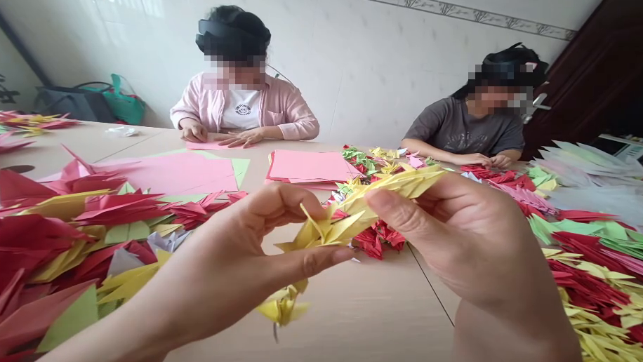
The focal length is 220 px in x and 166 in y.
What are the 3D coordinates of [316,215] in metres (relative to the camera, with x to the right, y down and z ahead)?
(-0.003, 0.029, 0.141)

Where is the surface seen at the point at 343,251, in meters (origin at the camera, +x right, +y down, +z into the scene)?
(0.013, 0.055, 0.129)

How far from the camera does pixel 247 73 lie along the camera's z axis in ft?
2.509

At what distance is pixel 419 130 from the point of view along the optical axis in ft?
3.228

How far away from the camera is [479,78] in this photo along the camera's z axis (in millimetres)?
870

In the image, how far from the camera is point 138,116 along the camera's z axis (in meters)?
1.775

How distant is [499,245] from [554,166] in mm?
1159

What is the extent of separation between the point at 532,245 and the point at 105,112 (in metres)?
2.206

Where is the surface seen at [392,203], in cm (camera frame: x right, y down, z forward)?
(3.7, 1.6, 11.3)

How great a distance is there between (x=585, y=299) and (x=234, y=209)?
1.756ft

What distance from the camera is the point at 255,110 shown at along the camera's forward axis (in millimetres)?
866

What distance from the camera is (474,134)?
1.013 meters

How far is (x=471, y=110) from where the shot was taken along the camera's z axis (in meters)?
0.934

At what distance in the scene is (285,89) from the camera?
2.887 ft

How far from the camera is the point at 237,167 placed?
0.638 meters
